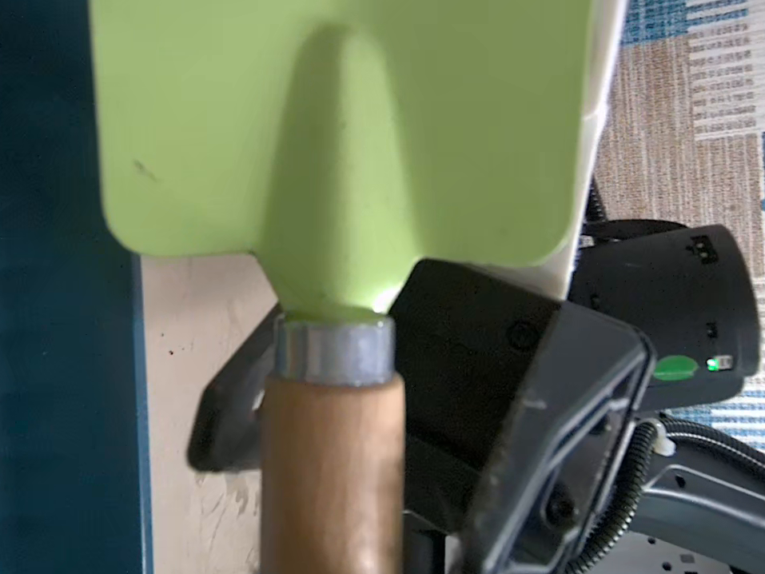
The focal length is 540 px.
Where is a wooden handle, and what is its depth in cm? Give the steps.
Location: (331, 448)
Opposite edges: (262, 563), (401, 565)
Apparent size = √((401 − 262)² + (565 − 563)²) = 139 px
True size ≈ 2.0 cm
Distance = focal length × true size ÷ apparent size = 540 × 2.0 ÷ 139 = 7.8 cm
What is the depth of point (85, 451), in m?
0.20
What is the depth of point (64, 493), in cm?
19.9
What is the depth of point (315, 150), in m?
0.07
